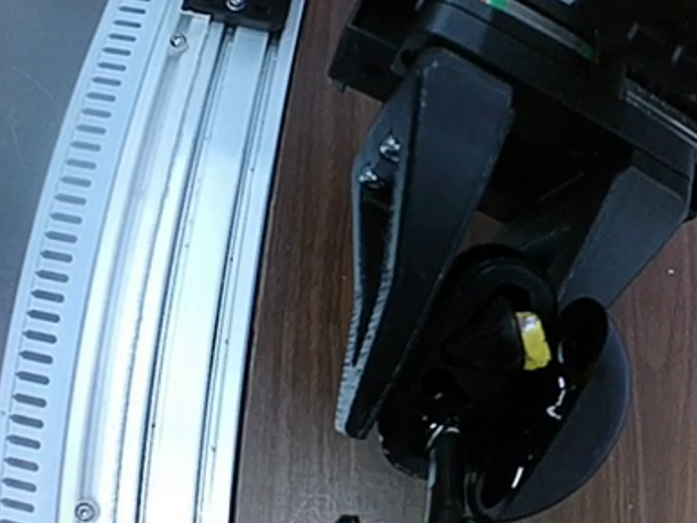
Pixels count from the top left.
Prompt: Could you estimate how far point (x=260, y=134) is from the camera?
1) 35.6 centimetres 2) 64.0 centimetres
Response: 1) 35.6 centimetres

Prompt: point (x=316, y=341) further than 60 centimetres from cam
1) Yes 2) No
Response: 2) No

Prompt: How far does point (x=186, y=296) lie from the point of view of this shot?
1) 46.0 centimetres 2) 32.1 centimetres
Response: 2) 32.1 centimetres

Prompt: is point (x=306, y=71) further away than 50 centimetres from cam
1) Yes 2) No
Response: 2) No

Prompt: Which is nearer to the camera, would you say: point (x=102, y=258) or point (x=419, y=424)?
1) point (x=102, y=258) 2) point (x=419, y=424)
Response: 2) point (x=419, y=424)

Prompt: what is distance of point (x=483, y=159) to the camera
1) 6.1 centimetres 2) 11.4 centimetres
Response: 2) 11.4 centimetres

